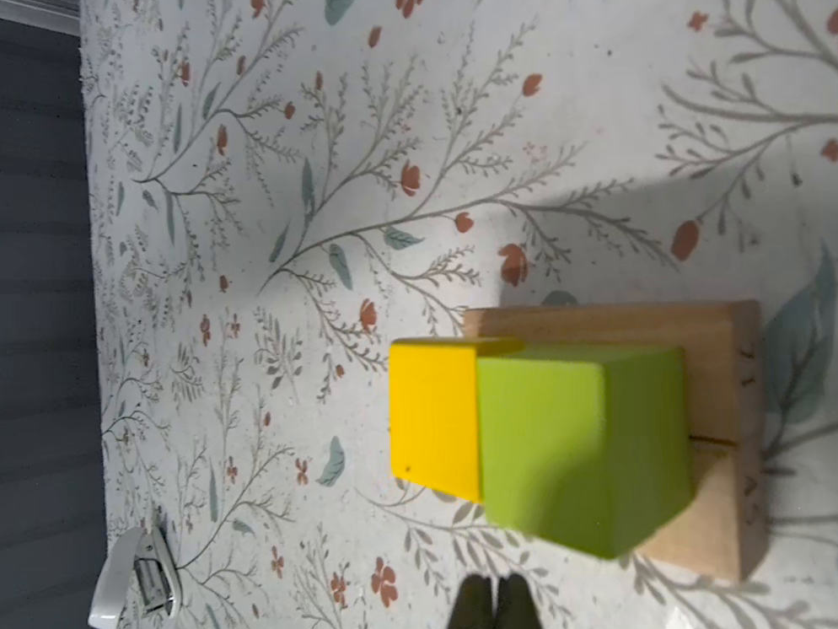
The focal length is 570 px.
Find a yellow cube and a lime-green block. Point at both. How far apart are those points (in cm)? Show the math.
Yellow cube: at (433, 366), depth ~ 12.1 cm
Lime-green block: at (585, 426), depth ~ 9.3 cm
Difference across the image ~ 2.9 cm
Depth difference = 12.1 - 9.3 = 2.8 cm
Distance = sqrt(difference across the image**2 + depth difference**2) = sqrt(2.9**2 + 2.8**2) = 4.0 cm
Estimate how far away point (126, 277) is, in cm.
45.7
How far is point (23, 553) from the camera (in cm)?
54.5
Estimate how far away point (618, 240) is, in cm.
14.0
